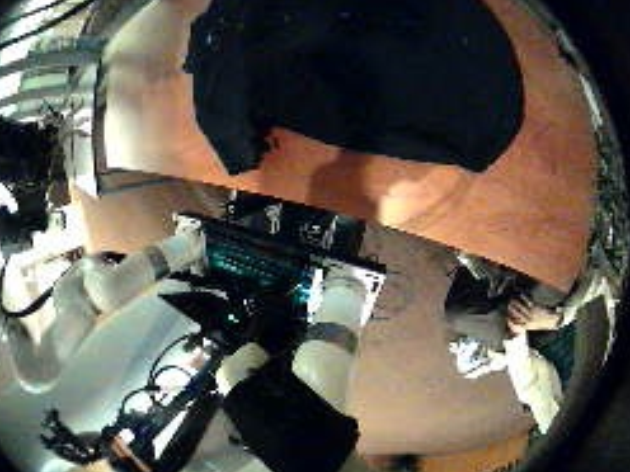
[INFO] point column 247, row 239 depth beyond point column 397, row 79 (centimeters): 23.7
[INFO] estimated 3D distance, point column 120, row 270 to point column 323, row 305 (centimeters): 44.3
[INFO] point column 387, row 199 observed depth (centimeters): 28.2
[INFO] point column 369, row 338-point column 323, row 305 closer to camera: point column 323, row 305
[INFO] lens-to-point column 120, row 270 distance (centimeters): 28.1
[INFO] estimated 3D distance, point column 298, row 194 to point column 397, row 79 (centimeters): 23.3
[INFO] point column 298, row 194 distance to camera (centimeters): 31.7
